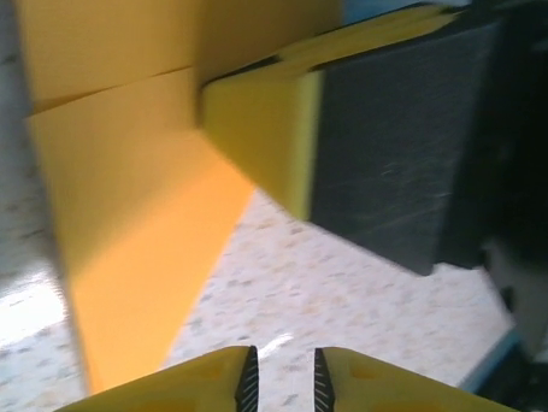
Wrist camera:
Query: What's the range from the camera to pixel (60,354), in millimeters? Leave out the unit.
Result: 119
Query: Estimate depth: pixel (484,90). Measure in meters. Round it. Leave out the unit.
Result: 0.09
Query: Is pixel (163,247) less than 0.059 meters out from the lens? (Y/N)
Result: N.
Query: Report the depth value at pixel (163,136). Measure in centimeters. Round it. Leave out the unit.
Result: 12
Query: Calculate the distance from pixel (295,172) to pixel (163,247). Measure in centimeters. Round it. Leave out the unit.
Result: 5
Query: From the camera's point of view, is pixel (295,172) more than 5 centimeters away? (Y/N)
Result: Y.
